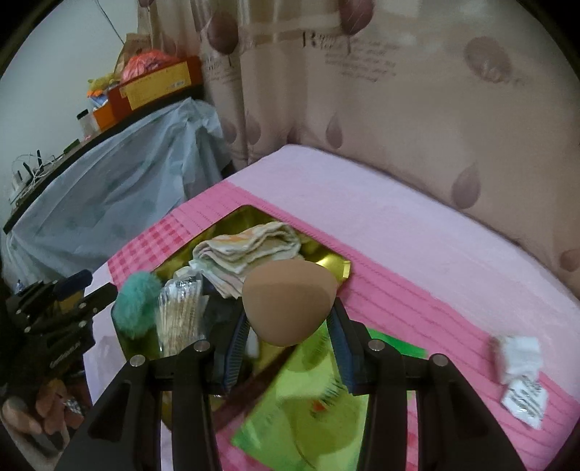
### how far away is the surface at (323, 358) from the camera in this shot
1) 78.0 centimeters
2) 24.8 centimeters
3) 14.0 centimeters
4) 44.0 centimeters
3)

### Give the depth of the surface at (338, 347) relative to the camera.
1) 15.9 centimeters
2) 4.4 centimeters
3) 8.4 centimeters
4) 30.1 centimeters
3)

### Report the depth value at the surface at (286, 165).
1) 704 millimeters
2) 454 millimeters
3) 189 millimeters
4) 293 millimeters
2)

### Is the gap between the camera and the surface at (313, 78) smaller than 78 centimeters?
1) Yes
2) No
1)

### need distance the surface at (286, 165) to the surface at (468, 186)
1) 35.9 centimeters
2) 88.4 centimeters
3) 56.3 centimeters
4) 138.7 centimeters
1)

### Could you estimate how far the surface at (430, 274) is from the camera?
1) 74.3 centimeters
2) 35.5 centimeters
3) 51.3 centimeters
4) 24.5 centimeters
4)

